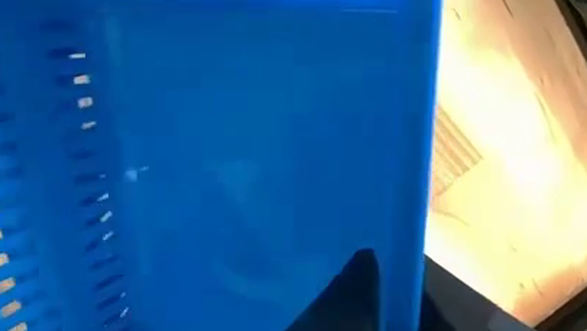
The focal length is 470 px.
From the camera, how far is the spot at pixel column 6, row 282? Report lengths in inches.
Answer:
6.0in.
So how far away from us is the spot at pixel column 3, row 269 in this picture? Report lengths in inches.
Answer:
6.0in.
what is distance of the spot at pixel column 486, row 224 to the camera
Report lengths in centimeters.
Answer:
22.0cm.
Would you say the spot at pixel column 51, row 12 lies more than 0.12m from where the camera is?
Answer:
Yes.
